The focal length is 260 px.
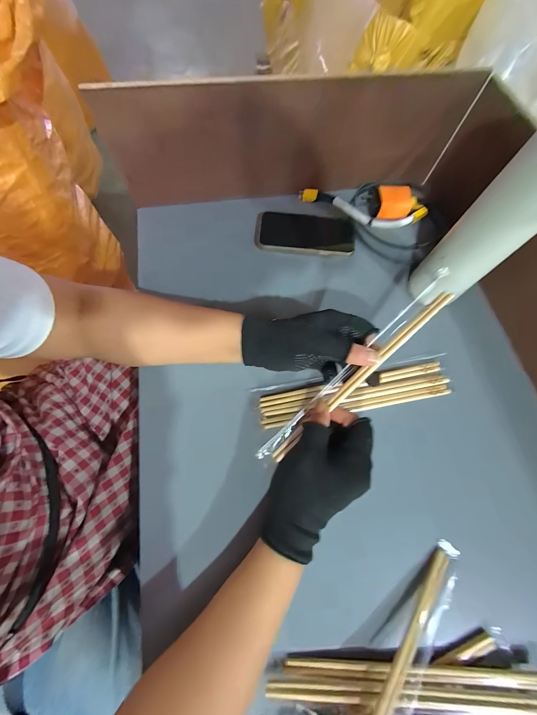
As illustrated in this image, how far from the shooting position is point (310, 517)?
0.744 ft

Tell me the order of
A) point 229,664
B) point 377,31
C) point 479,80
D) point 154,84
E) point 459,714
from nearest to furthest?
point 229,664 < point 459,714 < point 154,84 < point 479,80 < point 377,31

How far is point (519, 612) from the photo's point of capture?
25.8cm

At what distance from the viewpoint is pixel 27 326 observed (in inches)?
9.32

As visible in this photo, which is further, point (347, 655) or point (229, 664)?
point (347, 655)

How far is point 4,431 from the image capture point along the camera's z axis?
0.875 ft

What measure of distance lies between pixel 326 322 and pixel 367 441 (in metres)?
0.123

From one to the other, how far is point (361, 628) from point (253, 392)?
0.834 ft

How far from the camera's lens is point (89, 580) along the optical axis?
1.033 feet

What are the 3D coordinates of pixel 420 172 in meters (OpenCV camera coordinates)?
(0.255, -0.311, 0.442)

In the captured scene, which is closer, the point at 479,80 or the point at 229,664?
the point at 229,664

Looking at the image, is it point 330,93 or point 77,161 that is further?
point 77,161

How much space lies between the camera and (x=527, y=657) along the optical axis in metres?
0.243

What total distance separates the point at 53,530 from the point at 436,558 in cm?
42.0

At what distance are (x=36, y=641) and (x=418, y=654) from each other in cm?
39.4

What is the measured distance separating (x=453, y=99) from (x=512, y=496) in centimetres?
51.5

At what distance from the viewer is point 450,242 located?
0.306 metres

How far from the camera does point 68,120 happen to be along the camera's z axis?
959 mm

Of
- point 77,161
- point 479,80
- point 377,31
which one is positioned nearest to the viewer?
point 479,80

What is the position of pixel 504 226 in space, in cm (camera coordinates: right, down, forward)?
(23.0, -12.8, 25.7)

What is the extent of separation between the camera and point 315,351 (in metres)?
0.260

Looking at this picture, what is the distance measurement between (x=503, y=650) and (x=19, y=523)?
490 mm

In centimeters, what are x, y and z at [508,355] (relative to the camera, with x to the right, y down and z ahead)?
(30.8, -0.3, 33.9)
